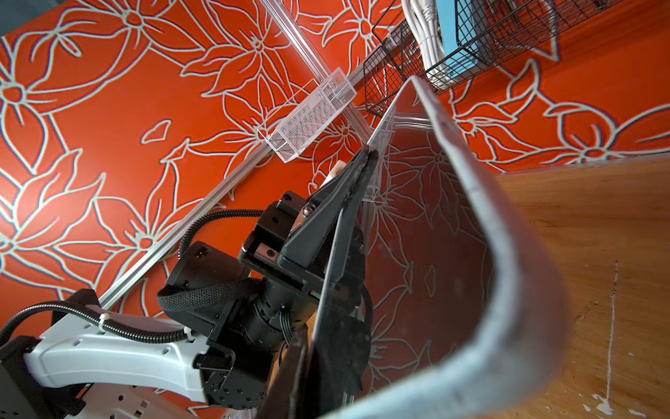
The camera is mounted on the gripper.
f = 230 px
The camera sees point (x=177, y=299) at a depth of 18.9 cm.
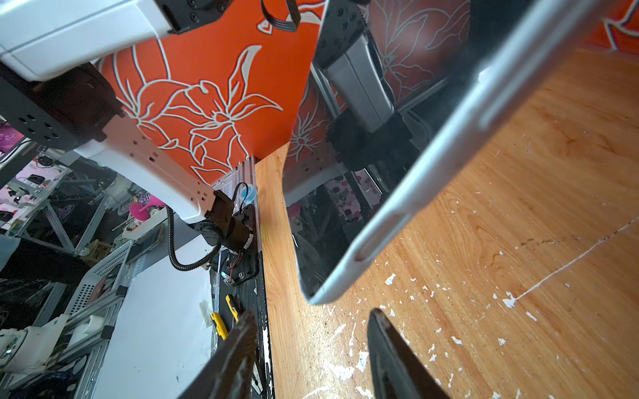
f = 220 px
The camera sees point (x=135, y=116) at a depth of 60.8 cm.
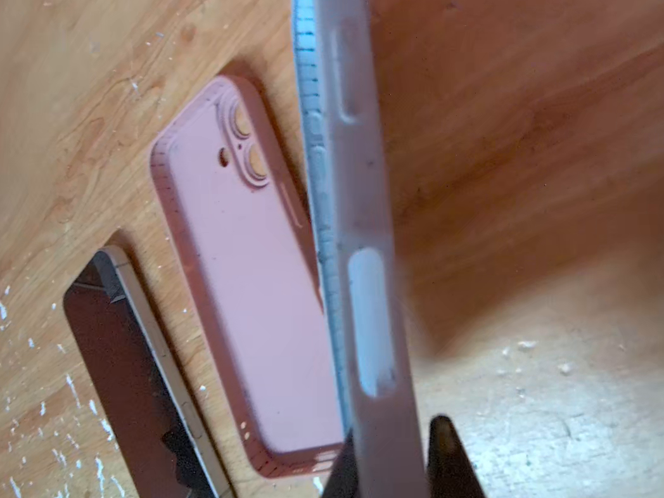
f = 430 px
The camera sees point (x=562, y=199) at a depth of 11.1 cm.
